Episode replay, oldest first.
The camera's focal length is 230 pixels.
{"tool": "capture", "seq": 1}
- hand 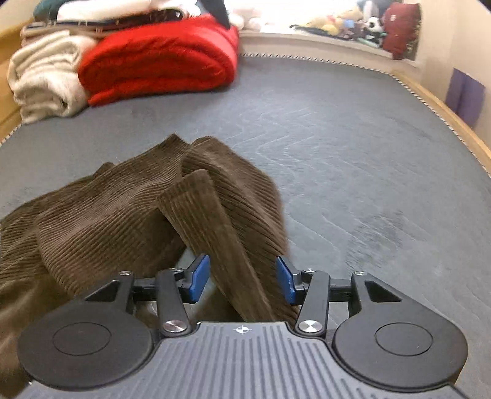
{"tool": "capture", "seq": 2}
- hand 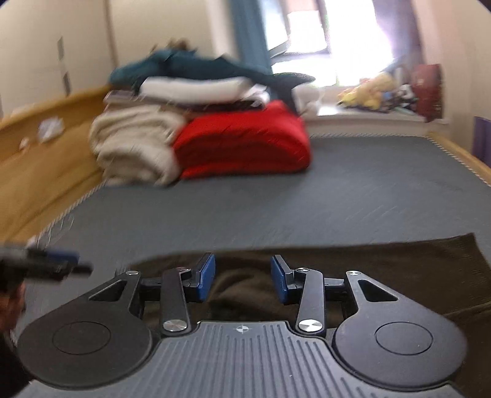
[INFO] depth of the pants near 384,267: 41.2 cm
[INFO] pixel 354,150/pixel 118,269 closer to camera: pixel 118,269
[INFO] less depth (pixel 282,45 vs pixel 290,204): pixel 290,204
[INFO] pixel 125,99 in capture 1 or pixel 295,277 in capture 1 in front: pixel 295,277 in capture 1
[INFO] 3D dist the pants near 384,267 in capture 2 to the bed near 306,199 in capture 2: 35.8 cm
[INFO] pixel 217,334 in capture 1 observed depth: 5.5 cm
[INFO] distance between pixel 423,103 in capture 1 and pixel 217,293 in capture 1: 85.4 cm
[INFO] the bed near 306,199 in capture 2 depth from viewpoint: 72.3 cm
